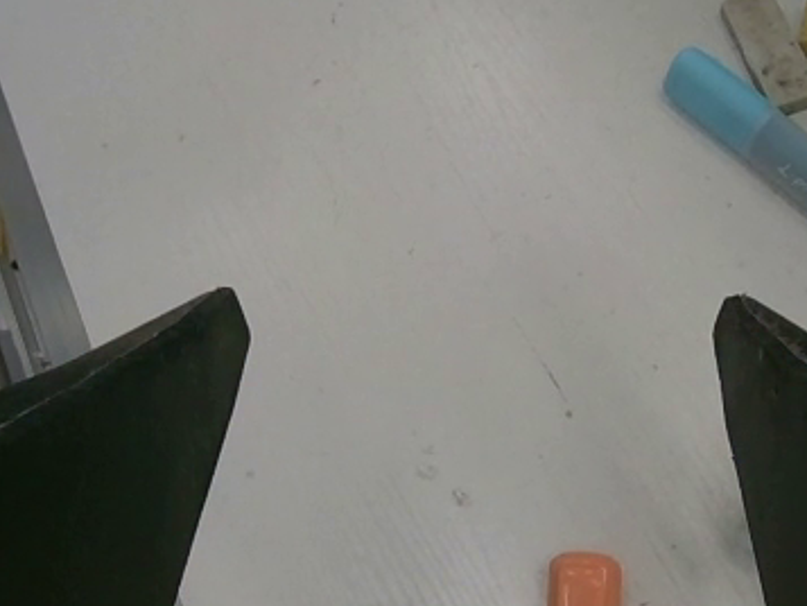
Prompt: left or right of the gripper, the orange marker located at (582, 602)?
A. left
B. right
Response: B.

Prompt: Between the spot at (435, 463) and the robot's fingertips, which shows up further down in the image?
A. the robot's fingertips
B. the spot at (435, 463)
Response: B.

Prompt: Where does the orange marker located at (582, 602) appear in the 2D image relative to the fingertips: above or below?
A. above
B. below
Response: B.

